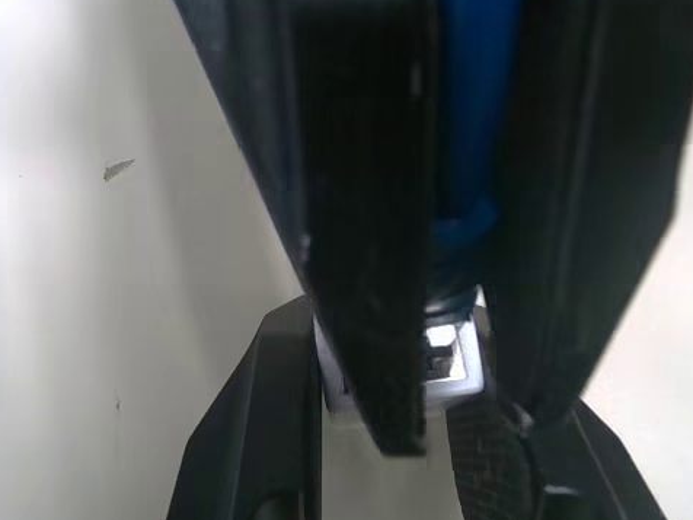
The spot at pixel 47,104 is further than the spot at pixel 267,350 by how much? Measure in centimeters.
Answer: Around 5.3 centimeters.
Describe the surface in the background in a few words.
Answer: A plain, pale surface with small scuff marks
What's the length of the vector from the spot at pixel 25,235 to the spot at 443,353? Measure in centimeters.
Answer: Around 8.9 centimeters.
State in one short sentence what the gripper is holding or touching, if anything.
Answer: The gripper seems to be holding a small whitish part with a squarish opening between its dark fingers.
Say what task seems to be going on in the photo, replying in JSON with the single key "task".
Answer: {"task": "handling a small whitish part with a gripper, possibly fitting something blue into it"}
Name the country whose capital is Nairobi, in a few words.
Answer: Kenya
